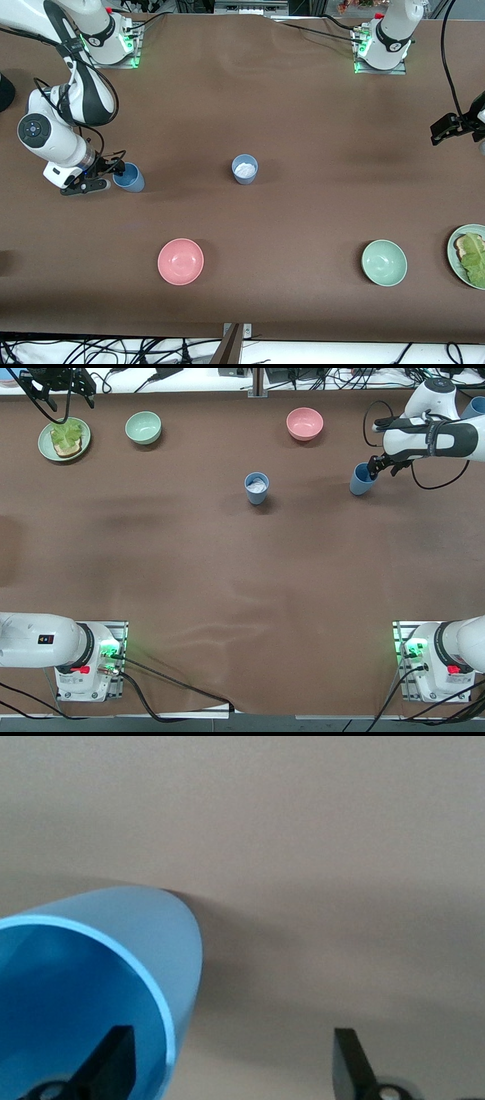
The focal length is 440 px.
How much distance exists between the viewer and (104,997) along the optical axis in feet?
0.718

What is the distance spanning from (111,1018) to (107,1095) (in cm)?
7.9

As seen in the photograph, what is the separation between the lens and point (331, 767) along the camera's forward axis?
205mm

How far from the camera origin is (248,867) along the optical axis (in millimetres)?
223

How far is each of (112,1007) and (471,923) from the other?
18.4 centimetres

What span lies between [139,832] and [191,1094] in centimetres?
15.1

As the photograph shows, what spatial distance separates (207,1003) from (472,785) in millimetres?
176

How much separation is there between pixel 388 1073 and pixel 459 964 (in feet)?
0.239

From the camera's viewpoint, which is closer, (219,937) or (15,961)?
(15,961)

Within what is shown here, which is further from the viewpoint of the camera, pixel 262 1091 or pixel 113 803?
pixel 262 1091

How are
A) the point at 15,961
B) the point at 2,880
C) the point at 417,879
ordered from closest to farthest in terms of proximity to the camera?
the point at 15,961 → the point at 417,879 → the point at 2,880

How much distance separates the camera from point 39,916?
12.8cm

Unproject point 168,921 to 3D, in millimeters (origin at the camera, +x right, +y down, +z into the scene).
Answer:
(-30, 1, 180)

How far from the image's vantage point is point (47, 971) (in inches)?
7.62

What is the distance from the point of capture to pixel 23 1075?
0.164 m

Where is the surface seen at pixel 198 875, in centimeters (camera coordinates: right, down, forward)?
(-2.2, -2.2, 22.6)

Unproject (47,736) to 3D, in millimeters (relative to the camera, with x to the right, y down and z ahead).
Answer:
(-96, -90, 215)

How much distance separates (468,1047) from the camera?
0.779 ft

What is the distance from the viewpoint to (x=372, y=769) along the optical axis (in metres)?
0.204

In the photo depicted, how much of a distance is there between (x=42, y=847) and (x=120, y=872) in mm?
43

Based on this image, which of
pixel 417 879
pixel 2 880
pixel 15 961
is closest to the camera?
pixel 15 961

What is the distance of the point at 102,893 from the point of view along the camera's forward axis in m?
0.186

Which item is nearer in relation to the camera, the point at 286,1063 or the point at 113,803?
the point at 113,803
